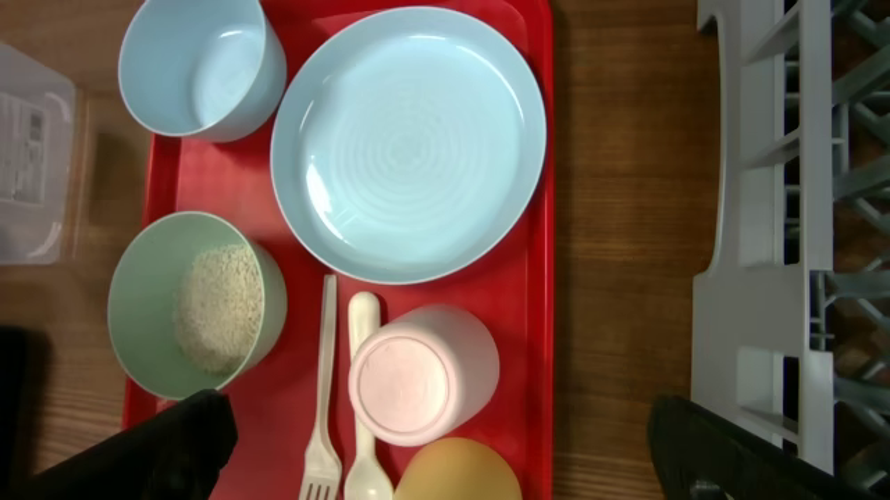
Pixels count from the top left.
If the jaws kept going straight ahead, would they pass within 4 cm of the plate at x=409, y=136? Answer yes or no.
yes
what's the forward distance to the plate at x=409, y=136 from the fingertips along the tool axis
24.3 cm
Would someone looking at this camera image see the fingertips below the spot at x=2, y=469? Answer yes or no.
no
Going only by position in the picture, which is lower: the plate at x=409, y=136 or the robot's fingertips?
the robot's fingertips
